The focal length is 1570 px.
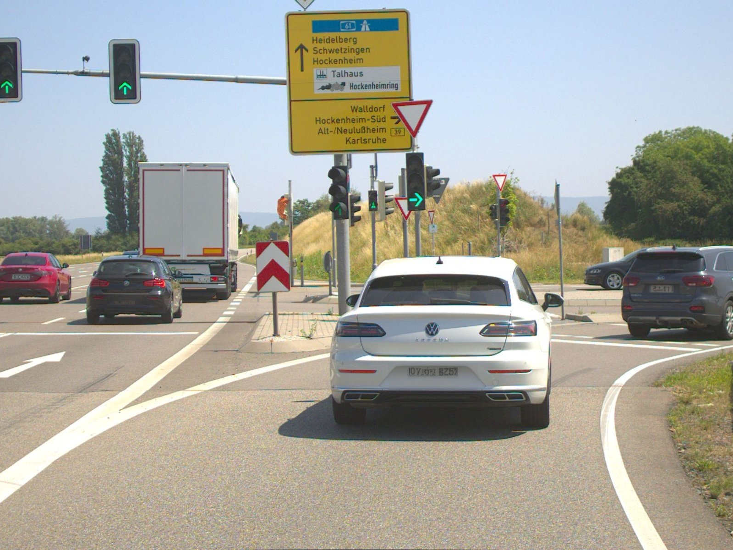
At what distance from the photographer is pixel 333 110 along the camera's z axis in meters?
33.3

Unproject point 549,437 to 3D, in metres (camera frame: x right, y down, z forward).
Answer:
(1.46, 1.29, 12.58)

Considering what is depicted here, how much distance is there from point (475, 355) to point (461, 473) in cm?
140

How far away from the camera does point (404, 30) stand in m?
33.4

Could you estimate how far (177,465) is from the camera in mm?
10962

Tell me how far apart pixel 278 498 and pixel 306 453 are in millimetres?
2086

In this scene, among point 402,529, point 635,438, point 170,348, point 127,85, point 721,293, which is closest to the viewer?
point 402,529

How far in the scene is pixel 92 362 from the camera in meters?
21.0

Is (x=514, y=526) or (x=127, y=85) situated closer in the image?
(x=514, y=526)

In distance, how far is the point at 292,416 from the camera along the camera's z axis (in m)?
14.1

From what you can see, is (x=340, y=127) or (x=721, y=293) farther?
(x=340, y=127)

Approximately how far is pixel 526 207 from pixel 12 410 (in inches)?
2513

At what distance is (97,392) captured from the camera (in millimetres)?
16704

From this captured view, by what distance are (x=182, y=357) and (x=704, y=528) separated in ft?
45.3

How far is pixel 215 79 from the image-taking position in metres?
33.5

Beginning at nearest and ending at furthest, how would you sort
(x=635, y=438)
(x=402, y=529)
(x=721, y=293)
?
1. (x=402, y=529)
2. (x=635, y=438)
3. (x=721, y=293)

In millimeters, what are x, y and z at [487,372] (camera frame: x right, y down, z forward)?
(916, 735, 11899)

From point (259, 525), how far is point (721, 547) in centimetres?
249

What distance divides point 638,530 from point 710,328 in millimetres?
19810

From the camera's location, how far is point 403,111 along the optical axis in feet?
109

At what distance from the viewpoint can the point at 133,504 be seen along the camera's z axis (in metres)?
9.31

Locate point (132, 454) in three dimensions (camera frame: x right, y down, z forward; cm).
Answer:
(-172, 131, 1153)

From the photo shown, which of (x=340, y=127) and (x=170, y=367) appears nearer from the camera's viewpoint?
(x=170, y=367)
